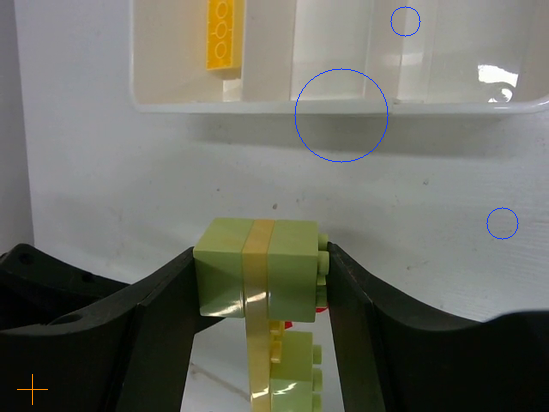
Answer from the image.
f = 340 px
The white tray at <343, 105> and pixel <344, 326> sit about 106 millimeters from each other.
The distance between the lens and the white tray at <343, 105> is 165 millimeters.
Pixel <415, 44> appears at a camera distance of 224 millimeters.
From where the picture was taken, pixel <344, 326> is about 105 millimeters away.
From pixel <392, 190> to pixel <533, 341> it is 226 millimeters.
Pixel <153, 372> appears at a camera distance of 87 millimeters.
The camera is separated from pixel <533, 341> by 33 millimeters.
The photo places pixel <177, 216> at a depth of 385 millimeters.
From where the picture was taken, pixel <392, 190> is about 249 millimeters away.
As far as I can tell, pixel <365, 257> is 266 millimeters from the camera.
